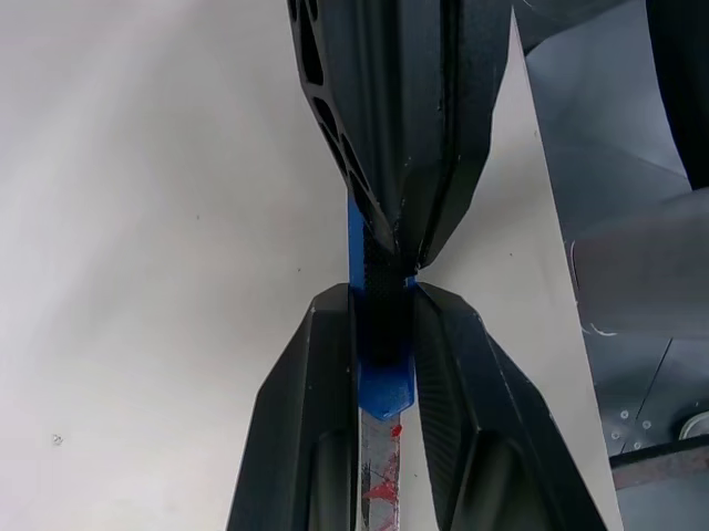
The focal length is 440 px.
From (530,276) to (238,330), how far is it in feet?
0.259

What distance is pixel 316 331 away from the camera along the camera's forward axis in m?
0.074

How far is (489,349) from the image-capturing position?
0.231 ft

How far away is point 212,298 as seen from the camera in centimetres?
11.4

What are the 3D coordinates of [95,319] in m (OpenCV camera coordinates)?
(-0.068, 0.014, 0.116)

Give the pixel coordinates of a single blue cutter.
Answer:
(384,377)

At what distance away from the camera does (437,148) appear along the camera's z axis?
69 millimetres

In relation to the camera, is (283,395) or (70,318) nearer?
(283,395)

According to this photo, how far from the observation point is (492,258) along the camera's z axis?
0.119 metres

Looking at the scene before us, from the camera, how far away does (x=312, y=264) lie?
112 mm

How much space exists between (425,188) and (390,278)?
0.024m

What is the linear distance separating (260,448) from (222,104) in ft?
0.295

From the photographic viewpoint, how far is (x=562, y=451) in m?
0.060

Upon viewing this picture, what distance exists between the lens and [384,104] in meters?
0.065

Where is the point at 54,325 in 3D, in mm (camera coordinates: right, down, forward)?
(-79, 16, 116)

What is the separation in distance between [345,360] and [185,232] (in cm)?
6.7

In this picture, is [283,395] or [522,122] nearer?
[283,395]
